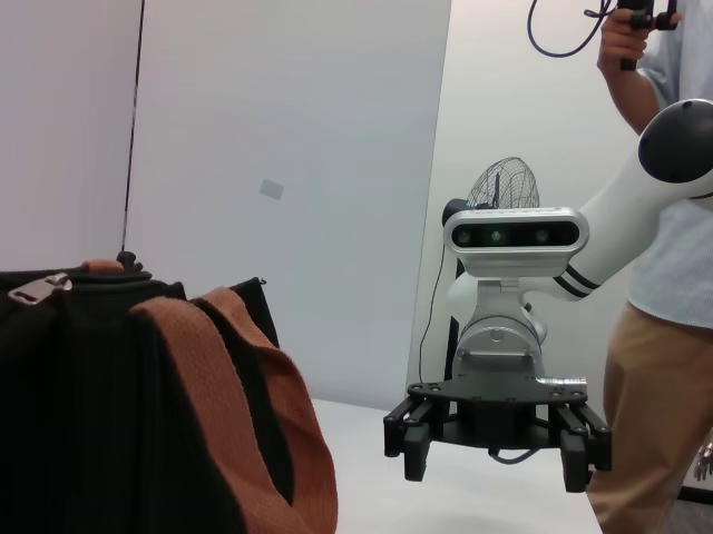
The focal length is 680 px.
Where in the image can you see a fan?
(501,184)

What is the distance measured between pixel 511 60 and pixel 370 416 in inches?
84.67

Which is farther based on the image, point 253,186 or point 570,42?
point 570,42

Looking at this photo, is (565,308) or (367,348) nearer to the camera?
(367,348)

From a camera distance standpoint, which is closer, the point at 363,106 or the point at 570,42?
the point at 363,106

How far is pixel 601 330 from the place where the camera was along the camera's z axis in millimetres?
2768

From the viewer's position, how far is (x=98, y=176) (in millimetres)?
879

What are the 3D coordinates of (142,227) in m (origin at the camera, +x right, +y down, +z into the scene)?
(-0.286, -0.059, 0.941)

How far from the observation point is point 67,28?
0.78 m

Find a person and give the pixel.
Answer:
(668,335)

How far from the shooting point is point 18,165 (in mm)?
730

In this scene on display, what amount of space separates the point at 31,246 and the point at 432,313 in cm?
224.3

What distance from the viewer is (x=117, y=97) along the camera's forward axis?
35.44 inches

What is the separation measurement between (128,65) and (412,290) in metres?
0.48

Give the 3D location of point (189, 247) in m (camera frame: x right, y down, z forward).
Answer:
(-0.218, -0.031, 0.930)

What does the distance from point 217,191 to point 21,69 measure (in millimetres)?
282

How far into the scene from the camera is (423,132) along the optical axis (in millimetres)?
865

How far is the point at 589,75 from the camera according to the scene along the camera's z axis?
2.60m

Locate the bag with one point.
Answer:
[101, 413]

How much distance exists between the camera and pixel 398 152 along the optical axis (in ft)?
2.86
